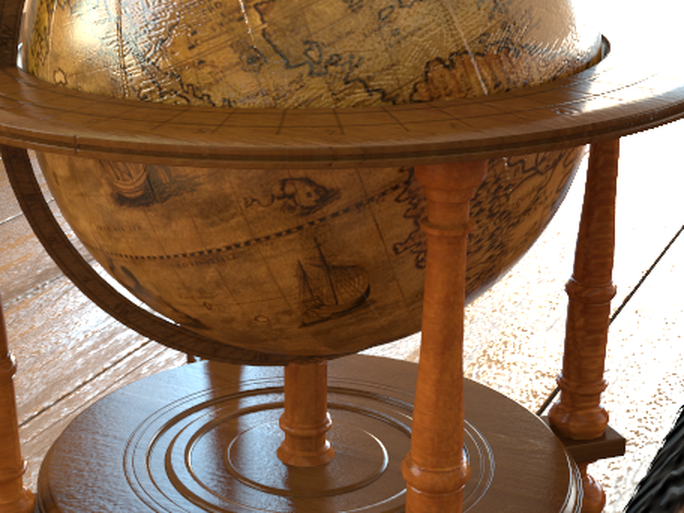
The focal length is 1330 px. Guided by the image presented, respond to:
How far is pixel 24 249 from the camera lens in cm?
420

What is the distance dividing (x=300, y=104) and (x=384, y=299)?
34 cm

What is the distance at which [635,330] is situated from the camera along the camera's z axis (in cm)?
361

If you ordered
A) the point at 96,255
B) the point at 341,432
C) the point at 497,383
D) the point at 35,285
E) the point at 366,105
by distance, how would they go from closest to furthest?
the point at 366,105, the point at 96,255, the point at 341,432, the point at 497,383, the point at 35,285

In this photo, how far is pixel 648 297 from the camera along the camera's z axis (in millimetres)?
3840

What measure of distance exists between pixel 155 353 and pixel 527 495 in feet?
4.63

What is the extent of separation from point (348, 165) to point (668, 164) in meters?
3.77

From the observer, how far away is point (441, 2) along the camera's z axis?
5.81 ft

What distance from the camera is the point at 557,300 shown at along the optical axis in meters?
3.81

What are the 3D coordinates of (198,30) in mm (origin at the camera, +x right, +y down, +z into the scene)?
(-187, -292, 1748)

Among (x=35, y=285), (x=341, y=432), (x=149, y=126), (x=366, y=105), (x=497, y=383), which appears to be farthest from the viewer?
(x=35, y=285)

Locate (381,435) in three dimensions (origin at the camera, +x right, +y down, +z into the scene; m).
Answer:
(0.07, 0.34, 2.50)

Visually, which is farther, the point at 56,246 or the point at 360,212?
the point at 56,246

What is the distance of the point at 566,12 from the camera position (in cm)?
192

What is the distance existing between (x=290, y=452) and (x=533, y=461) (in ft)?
1.42

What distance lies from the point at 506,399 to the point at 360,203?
3.16ft

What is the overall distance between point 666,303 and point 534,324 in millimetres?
412

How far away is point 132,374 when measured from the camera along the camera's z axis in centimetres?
331

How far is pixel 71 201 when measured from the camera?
1.98m

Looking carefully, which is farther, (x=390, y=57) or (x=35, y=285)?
(x=35, y=285)

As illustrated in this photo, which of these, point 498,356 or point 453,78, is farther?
point 498,356

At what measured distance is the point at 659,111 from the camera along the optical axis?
175 centimetres

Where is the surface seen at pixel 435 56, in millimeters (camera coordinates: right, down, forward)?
(119, -257, 1768)
